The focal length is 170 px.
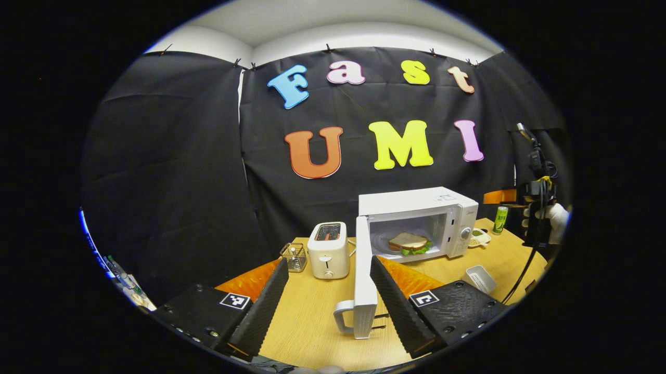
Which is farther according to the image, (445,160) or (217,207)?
(445,160)

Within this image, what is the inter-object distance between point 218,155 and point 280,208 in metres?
0.453

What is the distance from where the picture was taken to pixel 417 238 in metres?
0.505

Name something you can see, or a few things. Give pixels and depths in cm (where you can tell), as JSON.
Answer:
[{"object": "microwave oven", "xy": [416, 221]}, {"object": "sandwich", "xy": [409, 241], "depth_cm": 49.7}, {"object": "handle", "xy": [339, 317]}]

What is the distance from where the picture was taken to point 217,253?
0.605 m

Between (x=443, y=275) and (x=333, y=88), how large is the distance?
1.057 m

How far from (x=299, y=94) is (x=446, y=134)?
851 millimetres

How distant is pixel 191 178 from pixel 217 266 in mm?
490

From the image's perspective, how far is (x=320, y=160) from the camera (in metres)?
0.803

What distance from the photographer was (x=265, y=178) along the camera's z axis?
79.8 cm

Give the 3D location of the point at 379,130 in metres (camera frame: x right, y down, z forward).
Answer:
(0.243, -0.340, 0.771)

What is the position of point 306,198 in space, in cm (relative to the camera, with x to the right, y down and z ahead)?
(-12.5, 4.9, 82.1)

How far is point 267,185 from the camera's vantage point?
2.638ft

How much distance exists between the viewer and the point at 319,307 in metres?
0.343

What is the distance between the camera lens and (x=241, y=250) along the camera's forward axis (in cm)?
72.3

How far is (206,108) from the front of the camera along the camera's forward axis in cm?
55.7

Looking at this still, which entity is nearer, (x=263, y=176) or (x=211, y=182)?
(x=211, y=182)

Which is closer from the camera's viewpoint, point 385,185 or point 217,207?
point 217,207
